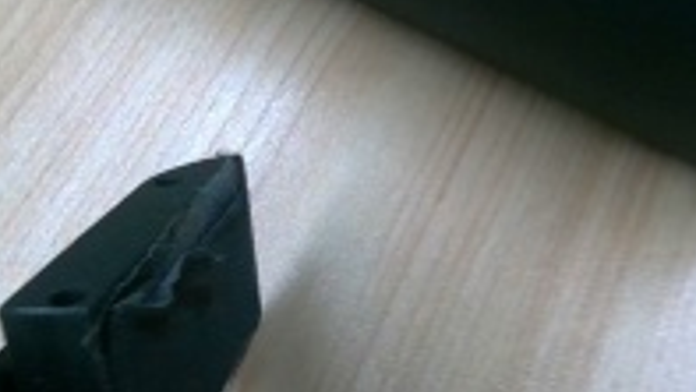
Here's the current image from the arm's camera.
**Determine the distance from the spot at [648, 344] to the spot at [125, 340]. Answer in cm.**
roughly 6.5 cm

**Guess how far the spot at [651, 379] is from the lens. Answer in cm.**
roughly 9.5 cm

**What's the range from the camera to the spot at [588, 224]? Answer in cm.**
roughly 10.5 cm

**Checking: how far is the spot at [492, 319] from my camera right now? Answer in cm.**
roughly 10.2 cm

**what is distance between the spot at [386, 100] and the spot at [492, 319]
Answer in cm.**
roughly 3.8 cm

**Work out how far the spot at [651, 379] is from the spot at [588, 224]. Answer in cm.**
roughly 2.3 cm

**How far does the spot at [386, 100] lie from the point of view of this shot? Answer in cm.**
roughly 11.9 cm

